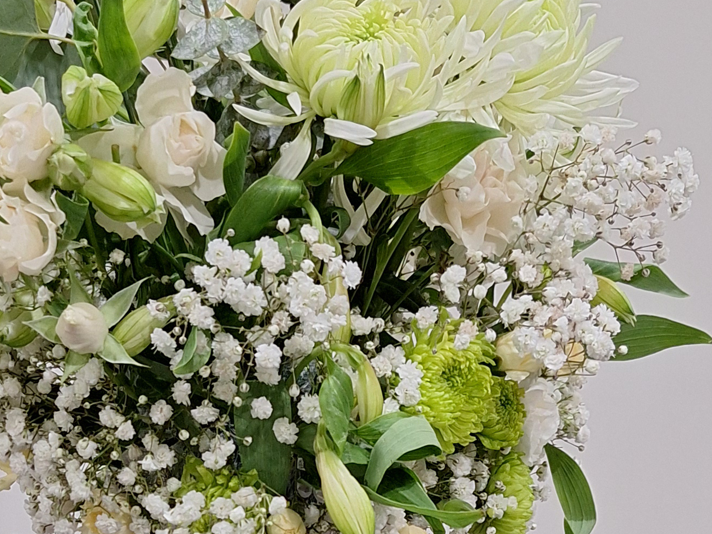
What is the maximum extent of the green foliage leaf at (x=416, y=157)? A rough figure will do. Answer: It's 81 mm long.
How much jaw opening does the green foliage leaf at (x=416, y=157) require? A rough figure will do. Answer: My estimate is 30 mm.
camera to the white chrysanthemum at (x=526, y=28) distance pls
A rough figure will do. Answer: It's 1031 mm away.
